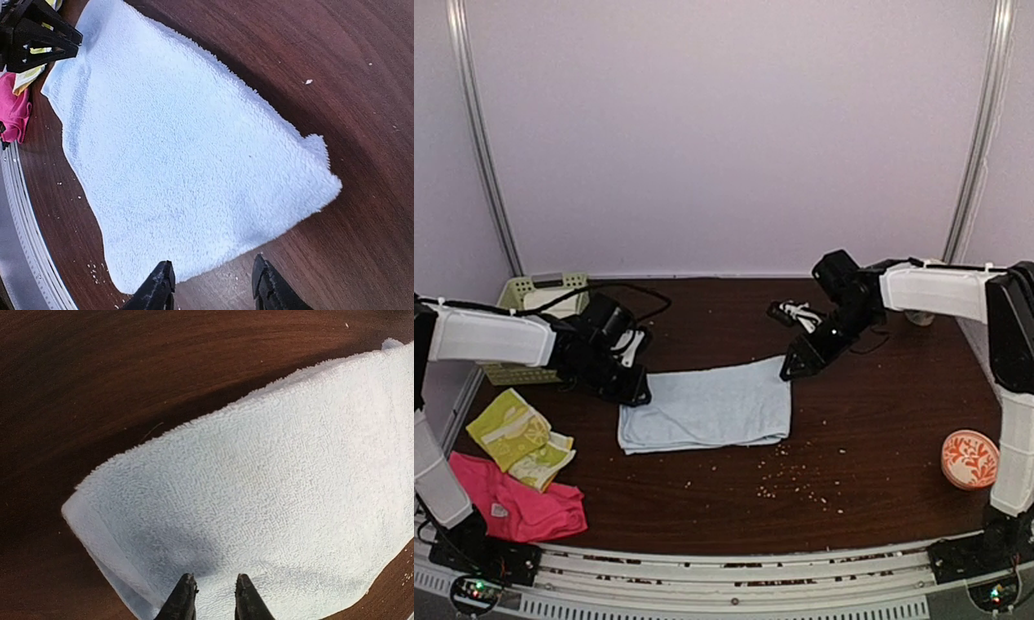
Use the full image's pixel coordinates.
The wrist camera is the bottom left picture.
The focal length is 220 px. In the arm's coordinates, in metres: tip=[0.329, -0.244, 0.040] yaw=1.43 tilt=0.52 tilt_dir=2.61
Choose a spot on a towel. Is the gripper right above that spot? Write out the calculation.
Towel: at (271, 485)
Spot straight below the gripper: (208, 570)
Gap right in the image ≈ 0.035 m
Gap up in the image ≈ 0.046 m
Image right, in the arm's axes = (cos(yaw), sin(yaw)) = (cos(1.43), sin(1.43)) = (0.140, 0.990)
Image up, in the arm's axes = (-sin(yaw), cos(yaw)) = (-0.990, 0.140)
Move = gap right × image right + gap up × image up = 0.035 × (0.140, 0.990) + 0.046 × (-0.990, 0.140) = (-0.041, 0.041) m
New position = tip + move = (0.329, -0.244) + (-0.041, 0.041) = (0.288, -0.203) m
Distance to move = √((-0.041)² + 0.041²) = 0.058 m
Lined up (within 0.02 m)? 0.058 ≥ 0.02, so no
